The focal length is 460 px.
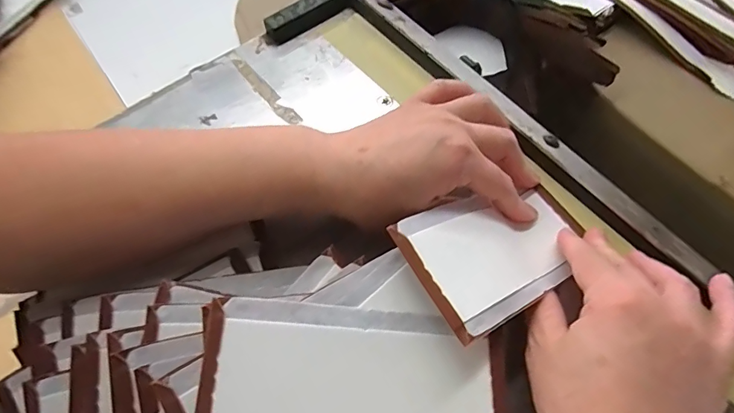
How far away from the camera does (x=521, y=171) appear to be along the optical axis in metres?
0.307

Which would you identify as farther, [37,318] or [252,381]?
[37,318]

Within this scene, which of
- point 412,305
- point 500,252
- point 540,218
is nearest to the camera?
point 412,305

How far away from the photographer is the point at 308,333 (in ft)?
0.729

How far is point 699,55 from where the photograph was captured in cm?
56.9

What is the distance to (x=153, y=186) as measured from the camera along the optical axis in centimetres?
23.7

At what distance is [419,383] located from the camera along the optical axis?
0.743 ft

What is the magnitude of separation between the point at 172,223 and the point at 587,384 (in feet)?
0.728

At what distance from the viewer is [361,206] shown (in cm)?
25.5

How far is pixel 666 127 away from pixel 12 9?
0.770 m

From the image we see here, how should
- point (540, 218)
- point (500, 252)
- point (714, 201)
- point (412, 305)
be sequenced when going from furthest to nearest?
point (714, 201), point (540, 218), point (500, 252), point (412, 305)

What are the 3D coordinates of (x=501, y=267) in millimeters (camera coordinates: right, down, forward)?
(75, 34, 255)

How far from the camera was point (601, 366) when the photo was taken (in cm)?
20.5

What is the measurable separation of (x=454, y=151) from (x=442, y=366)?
114mm

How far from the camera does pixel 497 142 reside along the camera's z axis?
28.5 centimetres

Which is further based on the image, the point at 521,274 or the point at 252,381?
the point at 521,274

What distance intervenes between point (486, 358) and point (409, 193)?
9.6 cm

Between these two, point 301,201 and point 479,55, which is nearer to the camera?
point 301,201

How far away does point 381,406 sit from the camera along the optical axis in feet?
0.723

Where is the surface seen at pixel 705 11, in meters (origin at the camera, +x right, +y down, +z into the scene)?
(0.431, -0.247, 0.583)

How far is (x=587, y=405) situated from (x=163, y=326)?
0.206 meters

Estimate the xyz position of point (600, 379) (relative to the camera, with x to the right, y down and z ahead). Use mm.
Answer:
(103, 76, 203)

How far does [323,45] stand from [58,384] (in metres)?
0.289
